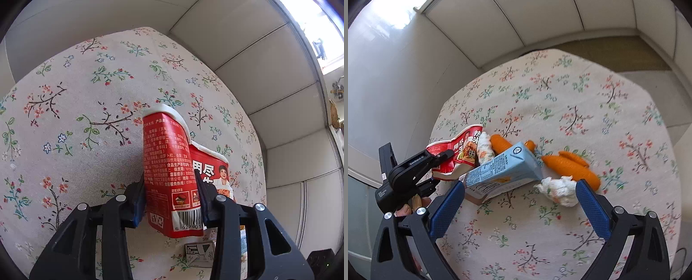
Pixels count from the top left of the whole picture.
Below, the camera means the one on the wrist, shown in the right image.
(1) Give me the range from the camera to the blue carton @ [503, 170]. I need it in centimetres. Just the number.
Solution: 15.2
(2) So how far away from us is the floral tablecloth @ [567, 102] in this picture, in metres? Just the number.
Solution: 0.216
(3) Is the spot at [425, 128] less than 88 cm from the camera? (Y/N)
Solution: Y
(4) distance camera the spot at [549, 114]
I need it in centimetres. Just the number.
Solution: 22.2
